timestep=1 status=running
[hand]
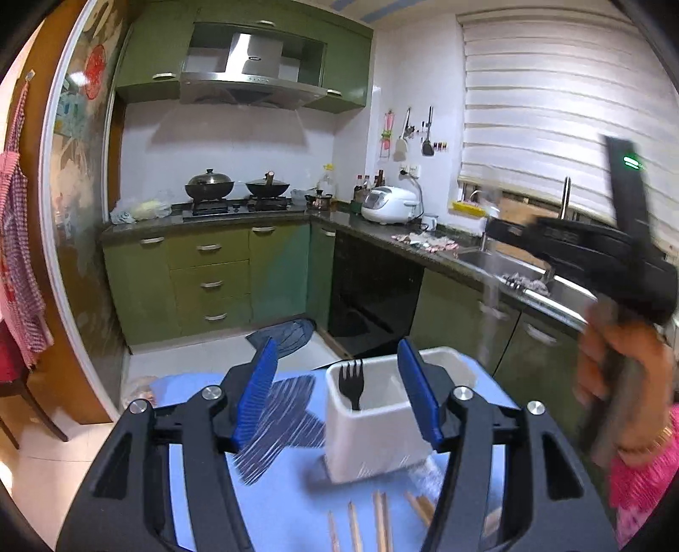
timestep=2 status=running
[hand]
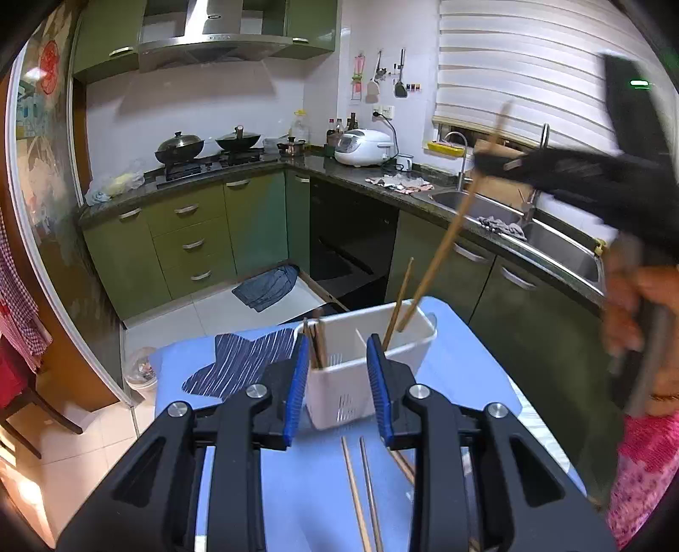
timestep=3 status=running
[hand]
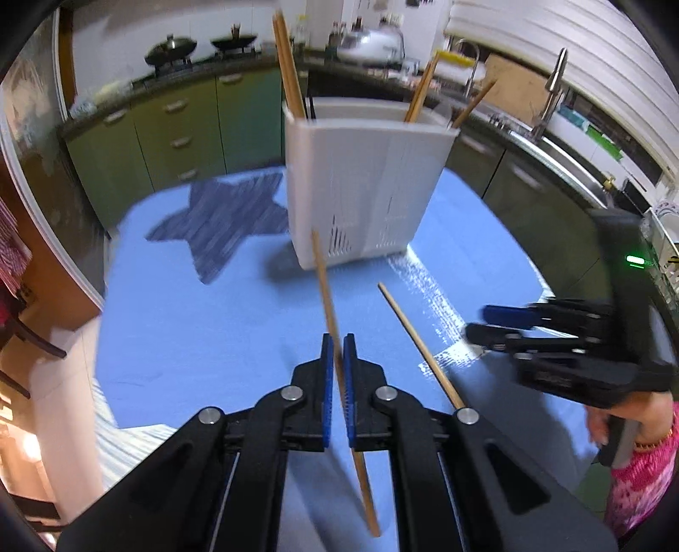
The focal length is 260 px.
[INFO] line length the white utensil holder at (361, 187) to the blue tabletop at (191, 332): 20 cm
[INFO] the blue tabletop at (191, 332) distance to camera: 22 cm
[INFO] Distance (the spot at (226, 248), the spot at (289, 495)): 26 cm
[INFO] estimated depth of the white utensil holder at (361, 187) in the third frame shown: 20 cm
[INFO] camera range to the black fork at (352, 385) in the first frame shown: 23 cm
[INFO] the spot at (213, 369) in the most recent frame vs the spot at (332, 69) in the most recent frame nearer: The spot at (213, 369) in the most recent frame
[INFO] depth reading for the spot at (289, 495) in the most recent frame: 14 cm
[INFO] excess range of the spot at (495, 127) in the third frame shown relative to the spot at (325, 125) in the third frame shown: 42 cm
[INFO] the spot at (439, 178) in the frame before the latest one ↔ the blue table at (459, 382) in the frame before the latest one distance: 119 cm
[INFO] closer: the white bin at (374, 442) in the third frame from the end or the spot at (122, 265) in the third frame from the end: The white bin at (374, 442) in the third frame from the end
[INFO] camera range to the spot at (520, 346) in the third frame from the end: 63 cm
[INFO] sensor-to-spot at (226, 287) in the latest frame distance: 25 cm
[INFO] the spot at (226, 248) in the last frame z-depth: 28 cm
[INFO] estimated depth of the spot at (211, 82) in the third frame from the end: 104 cm
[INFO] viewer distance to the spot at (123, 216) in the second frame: 99 cm
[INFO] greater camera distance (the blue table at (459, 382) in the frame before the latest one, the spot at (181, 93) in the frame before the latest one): The spot at (181, 93) in the frame before the latest one
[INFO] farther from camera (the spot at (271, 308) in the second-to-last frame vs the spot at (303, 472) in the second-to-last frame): The spot at (271, 308) in the second-to-last frame
